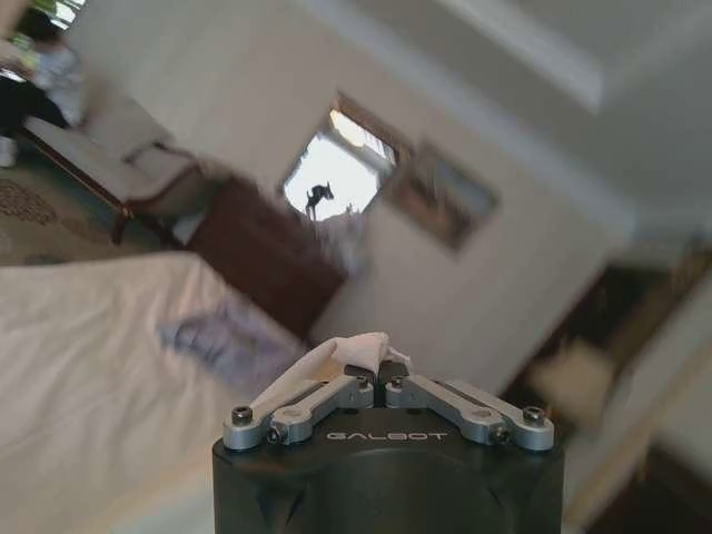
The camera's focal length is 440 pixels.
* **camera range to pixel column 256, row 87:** 11.9 feet
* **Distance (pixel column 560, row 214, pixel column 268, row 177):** 7.9 feet
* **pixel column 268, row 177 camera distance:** 12.0 feet
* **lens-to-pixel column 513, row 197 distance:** 11.5 feet
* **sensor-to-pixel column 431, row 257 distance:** 11.8 feet
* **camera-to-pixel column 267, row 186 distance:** 11.2 feet
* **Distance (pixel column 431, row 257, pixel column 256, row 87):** 6.7 feet
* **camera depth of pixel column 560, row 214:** 11.4 feet
